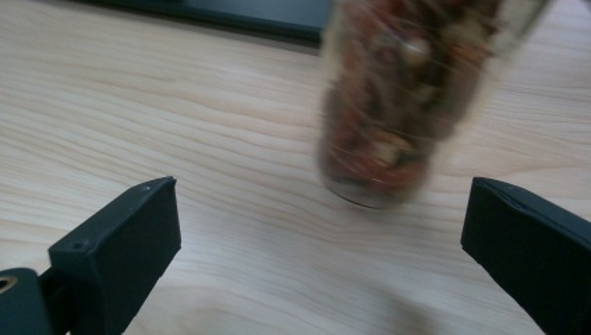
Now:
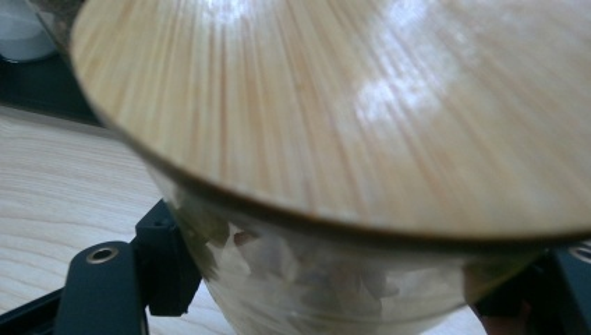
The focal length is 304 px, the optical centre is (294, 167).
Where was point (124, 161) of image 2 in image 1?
[164, 37]
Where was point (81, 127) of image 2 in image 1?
[124, 14]
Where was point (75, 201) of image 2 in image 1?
[120, 59]
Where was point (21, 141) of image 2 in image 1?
[70, 20]
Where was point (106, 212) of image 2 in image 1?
[149, 67]
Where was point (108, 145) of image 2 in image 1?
[148, 26]
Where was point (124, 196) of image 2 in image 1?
[165, 58]
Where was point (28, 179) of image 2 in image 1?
[77, 43]
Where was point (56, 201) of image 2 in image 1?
[103, 58]
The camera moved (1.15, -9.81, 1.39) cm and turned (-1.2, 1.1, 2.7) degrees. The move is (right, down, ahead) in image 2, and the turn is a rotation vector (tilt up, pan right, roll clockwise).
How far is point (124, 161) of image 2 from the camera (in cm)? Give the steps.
Same point in image 1: (164, 37)
Lens distortion: small
With the camera's turn undone = (164, 37) rotated by (1.2, -1.1, -2.7) degrees = (150, 35)
Disparity in y = 35 - 161 = -126 px
Pixels from centre = 35 - 167 = -132 px
Depth = (focal length × move down - pixels from centre × move ahead) / disparity = (304 × (-9.81) - (-132) × 1.39) / (-126) = (-2982.24 - (-183.48)) / (-126) = -2798.76 / (-126) = 22.2 cm
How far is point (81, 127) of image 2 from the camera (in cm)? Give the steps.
Same point in image 1: (124, 14)
Lens distortion: small
With the camera's turn undone = (124, 14) rotated by (1.2, -1.1, -2.7) degrees = (107, 13)
Disparity in y = 13 - 127 = -114 px
Pixels from centre = 13 - 167 = -154 px
Depth = (focal length × move down - pixels from centre × move ahead) / disparity = (304 × (-9.81) - (-154) × 1.39) / (-114) = (-2982.24 - (-214.06)) / (-114) = -2768.18 / (-114) = 24.3 cm
